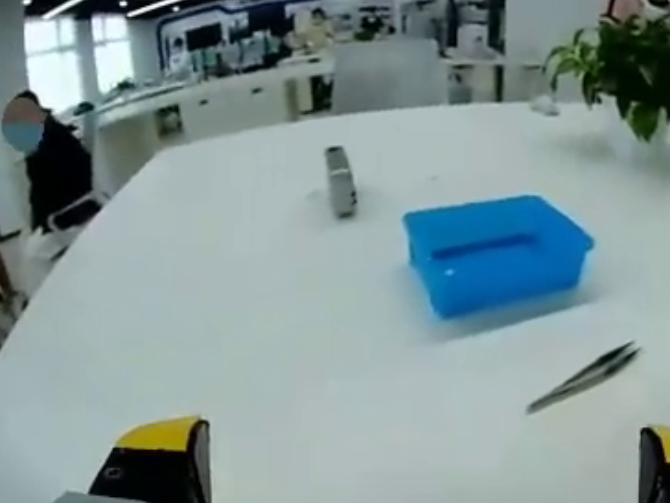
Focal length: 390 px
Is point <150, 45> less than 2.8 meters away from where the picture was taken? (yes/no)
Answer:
No.
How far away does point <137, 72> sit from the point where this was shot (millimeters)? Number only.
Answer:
4851
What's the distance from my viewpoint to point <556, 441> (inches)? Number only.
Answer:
8.4
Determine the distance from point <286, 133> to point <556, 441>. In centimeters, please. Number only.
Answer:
95.9
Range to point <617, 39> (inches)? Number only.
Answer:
20.5
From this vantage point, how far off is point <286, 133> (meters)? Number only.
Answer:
1.012
